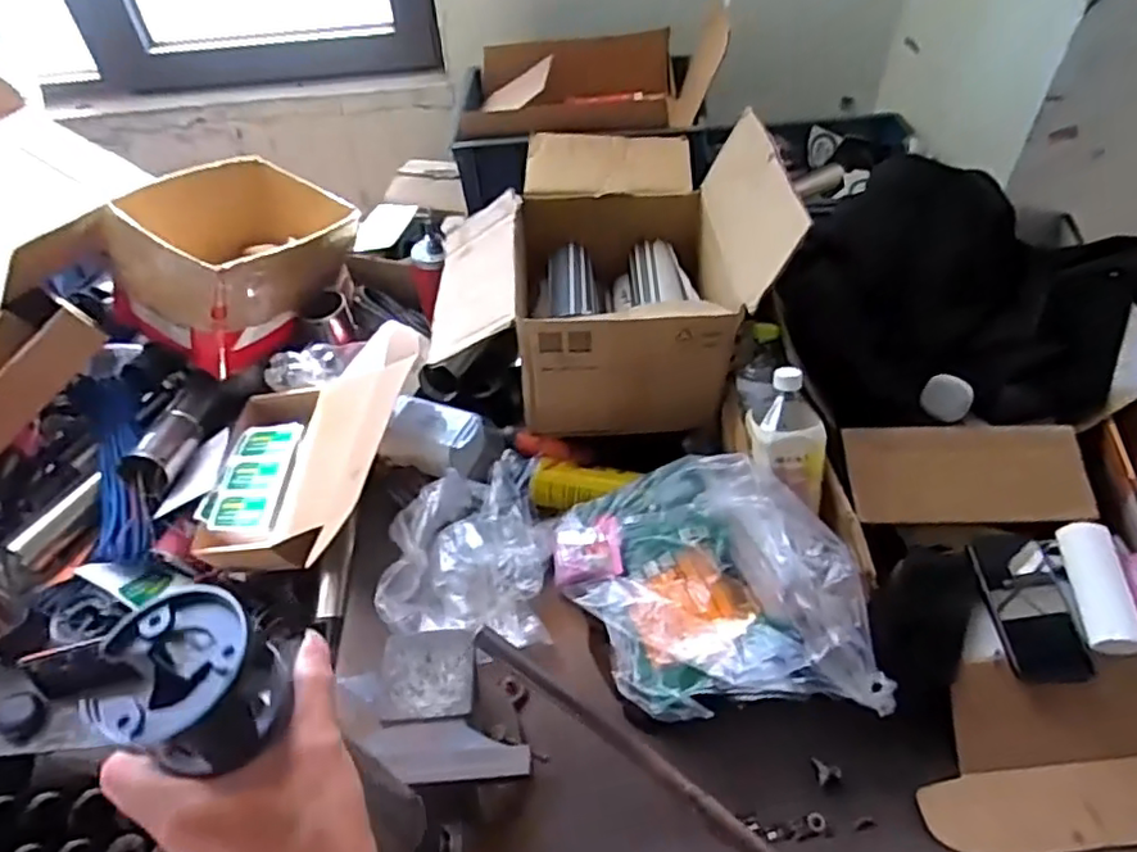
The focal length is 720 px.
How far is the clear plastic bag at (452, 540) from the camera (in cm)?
89.9
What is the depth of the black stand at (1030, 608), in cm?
79.4
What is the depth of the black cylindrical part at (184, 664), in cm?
34.8
